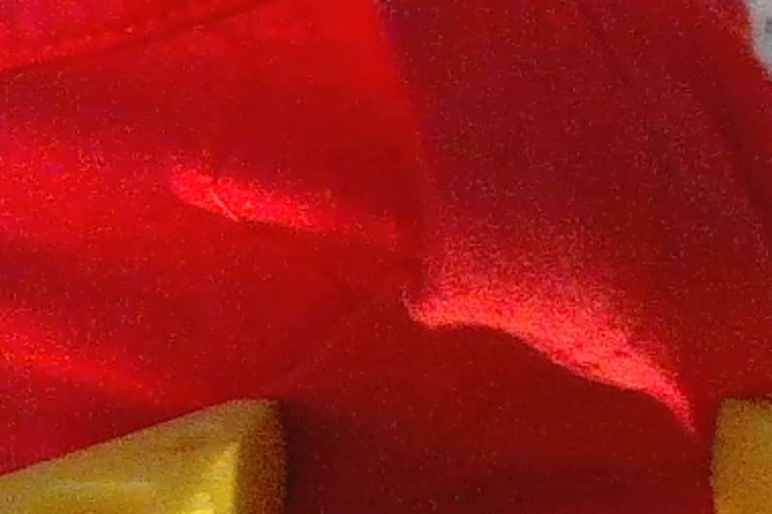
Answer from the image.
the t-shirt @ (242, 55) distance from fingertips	2.5 in.
